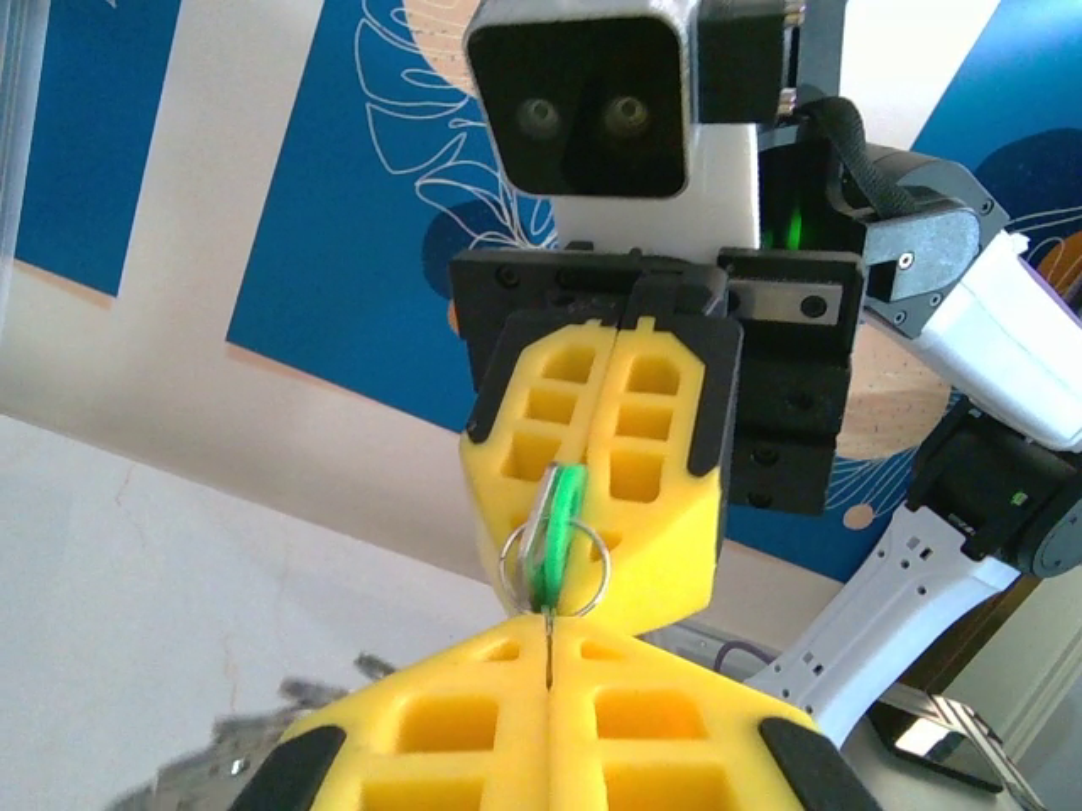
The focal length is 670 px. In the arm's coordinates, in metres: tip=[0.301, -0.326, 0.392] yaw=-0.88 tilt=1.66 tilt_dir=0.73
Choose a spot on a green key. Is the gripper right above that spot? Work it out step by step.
Green key: pixel (557, 529)
Spot straight below the gripper: below the picture
Offset right in the picture ≈ -0.004 m
Offset up in the picture ≈ 0.016 m
Picture right, in the arm's axes = (cos(yaw), sin(yaw)) = (cos(-0.88), sin(-0.88)) = (0.637, -0.771)
Picture up, in the arm's axes = (-sin(yaw), cos(yaw)) = (0.771, 0.637)
Move = offset right · picture right + offset up · picture up = -0.004 · (0.637, -0.771) + 0.016 · (0.771, 0.637) = (0.010, 0.013) m
Goal = tip + move = (0.301, -0.326) + (0.010, 0.013) = (0.311, -0.313) m
Length of the move = √(0.010² + 0.013²) = 0.016 m
Lined up (within 0.02 m)? 0.016 < 0.02, so yes
